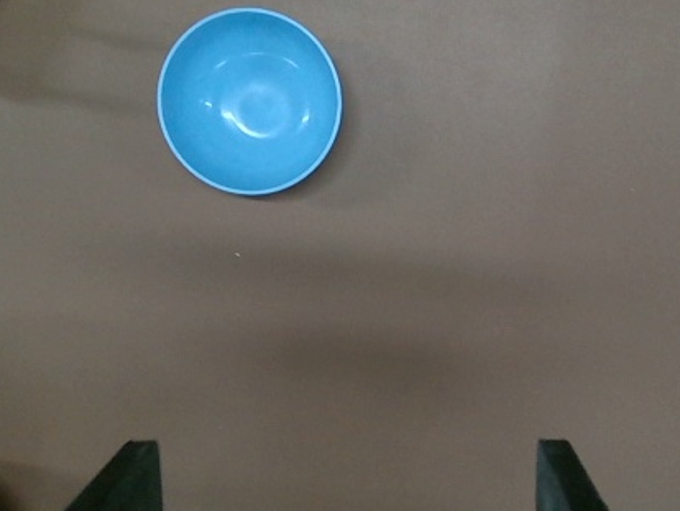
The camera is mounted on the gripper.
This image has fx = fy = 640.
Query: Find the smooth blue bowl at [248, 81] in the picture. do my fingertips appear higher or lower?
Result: Lower
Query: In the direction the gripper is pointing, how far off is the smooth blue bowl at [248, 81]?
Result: 34.4 centimeters
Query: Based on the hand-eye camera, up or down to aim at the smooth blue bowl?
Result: Up
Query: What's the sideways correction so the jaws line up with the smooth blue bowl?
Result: Left: 10.1 centimeters
